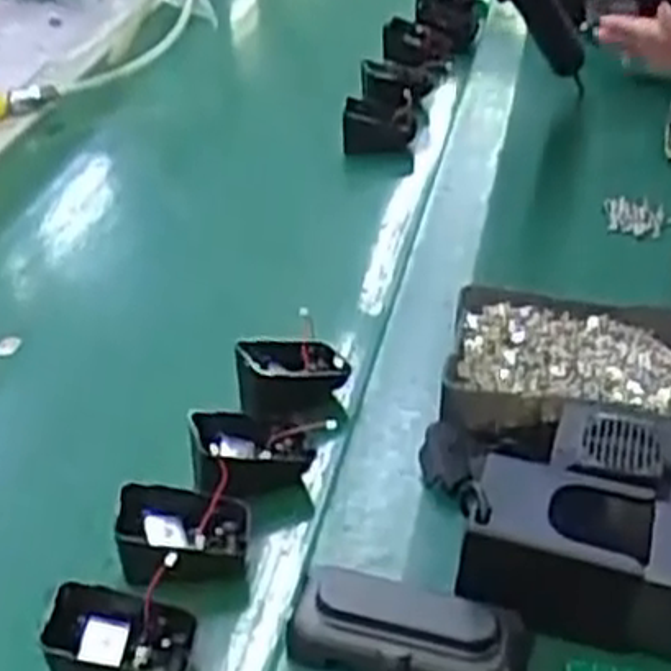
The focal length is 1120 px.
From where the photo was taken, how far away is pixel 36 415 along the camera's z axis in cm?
120.2

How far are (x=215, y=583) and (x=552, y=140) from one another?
0.602 meters

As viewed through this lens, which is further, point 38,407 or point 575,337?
point 38,407

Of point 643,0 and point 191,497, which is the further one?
point 643,0

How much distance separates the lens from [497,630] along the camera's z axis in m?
0.502

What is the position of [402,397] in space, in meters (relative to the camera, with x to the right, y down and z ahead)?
(0.041, 0.038, 0.688)

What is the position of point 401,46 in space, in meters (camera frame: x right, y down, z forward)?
(0.065, -0.287, 1.128)

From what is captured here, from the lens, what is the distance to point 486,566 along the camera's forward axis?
52.1cm

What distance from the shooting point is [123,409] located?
121.0 cm

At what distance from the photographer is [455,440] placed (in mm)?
626

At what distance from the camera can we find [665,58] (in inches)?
44.71

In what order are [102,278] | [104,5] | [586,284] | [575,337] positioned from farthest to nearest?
[104,5], [102,278], [586,284], [575,337]

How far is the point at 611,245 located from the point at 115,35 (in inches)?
28.82

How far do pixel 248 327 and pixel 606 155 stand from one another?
1.281 ft

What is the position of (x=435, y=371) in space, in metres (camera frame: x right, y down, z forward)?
(0.062, 0.023, 0.701)

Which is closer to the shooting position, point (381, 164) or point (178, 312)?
point (381, 164)

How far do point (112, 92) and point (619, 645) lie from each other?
836 millimetres

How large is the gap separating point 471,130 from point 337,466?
0.477 m

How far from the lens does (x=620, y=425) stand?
1.900ft

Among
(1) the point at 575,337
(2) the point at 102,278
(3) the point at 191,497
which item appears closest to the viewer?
(3) the point at 191,497

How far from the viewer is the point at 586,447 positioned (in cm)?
56.4

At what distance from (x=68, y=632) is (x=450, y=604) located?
0.583 ft

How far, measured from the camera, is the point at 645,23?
1129 mm
